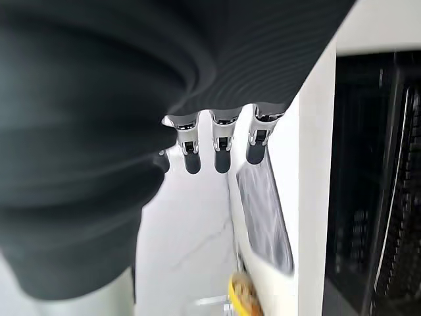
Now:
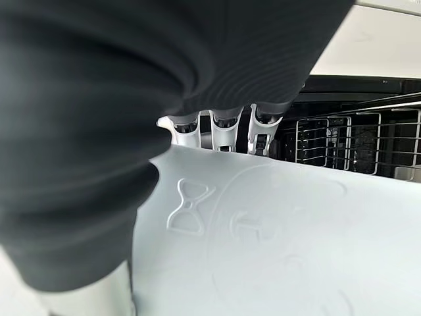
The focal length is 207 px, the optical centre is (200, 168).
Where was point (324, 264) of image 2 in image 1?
out of view
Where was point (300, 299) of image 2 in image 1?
out of view
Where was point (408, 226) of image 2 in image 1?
out of view
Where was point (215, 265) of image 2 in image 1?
out of view
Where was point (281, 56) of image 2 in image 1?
on the gripper
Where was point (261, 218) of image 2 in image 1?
out of view
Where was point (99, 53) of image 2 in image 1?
on the gripper
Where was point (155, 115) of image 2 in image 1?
on the gripper
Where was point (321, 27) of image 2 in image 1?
on the gripper
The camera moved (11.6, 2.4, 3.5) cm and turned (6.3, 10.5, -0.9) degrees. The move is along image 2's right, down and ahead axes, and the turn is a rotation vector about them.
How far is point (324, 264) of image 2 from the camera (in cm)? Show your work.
Same point in image 1: out of view, so can't triangulate
Estimated depth ≈ 8.0 cm
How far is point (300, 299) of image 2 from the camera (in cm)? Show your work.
Same point in image 1: out of view, so can't triangulate
Estimated depth ≈ 7.5 cm
